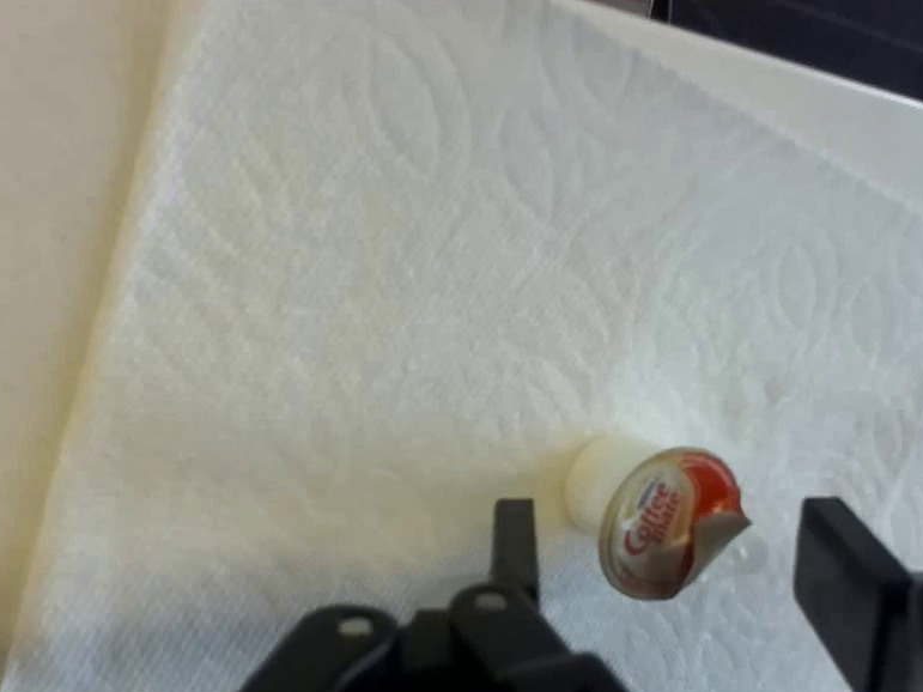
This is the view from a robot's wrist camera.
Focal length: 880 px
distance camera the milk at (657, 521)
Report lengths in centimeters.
About 17.1 centimeters
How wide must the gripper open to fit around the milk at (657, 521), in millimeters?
About 30 millimeters
